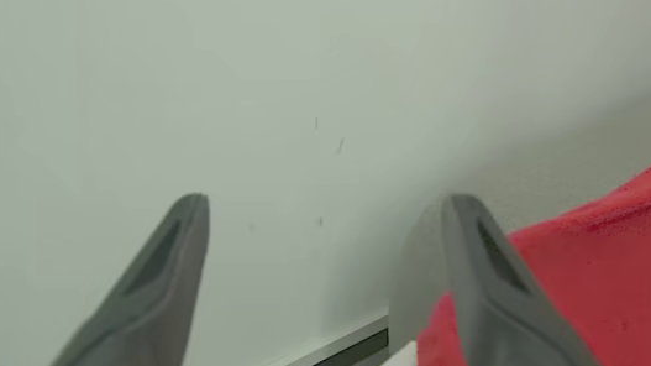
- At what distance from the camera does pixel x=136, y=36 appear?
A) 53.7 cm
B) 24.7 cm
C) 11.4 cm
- A
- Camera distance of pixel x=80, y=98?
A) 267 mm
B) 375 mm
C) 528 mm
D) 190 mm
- C
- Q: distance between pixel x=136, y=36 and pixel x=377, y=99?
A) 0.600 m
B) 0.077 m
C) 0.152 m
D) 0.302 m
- D
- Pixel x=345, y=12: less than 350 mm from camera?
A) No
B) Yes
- A
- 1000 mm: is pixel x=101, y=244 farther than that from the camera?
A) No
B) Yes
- A
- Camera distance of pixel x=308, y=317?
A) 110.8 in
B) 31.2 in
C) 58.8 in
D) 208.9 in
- B
